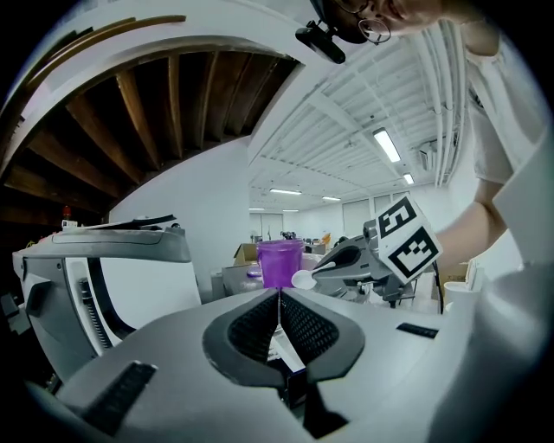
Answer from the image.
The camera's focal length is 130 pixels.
the purple tub located at (280, 262) distance to camera = 1.2ft.
farther object (the spot at (284, 171) | the spot at (188, 203)) = The spot at (284, 171).
sensor-to-spot at (293, 172) distance = 10.7ft.
est. distance the spot at (284, 171) to the spot at (285, 285) = 10.6ft.
camera depth of the spot at (308, 143) = 7.0ft.
true distance the spot at (308, 143) to the purple tub located at (280, 262) = 8.1ft.
the spot at (294, 156) depth beyond the spot at (277, 266) = 7.3ft.
the spot at (285, 285) depth estimate = 1.2ft.
